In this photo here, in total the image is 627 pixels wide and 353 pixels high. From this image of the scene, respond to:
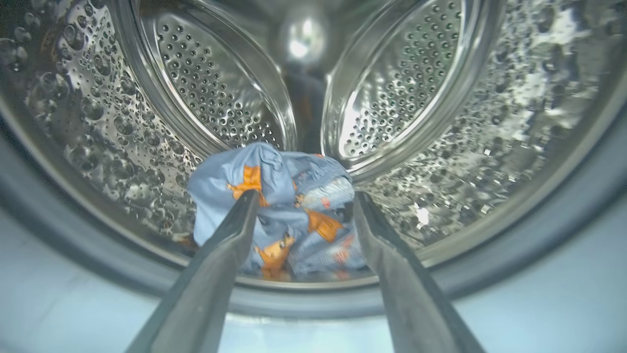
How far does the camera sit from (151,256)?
19.3cm

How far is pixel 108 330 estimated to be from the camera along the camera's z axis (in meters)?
0.15

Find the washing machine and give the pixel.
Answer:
(490, 147)

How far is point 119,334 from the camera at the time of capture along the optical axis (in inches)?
5.85

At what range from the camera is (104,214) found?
18.8 cm

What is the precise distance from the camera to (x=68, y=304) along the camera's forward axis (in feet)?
0.46

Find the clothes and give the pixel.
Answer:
(274, 172)
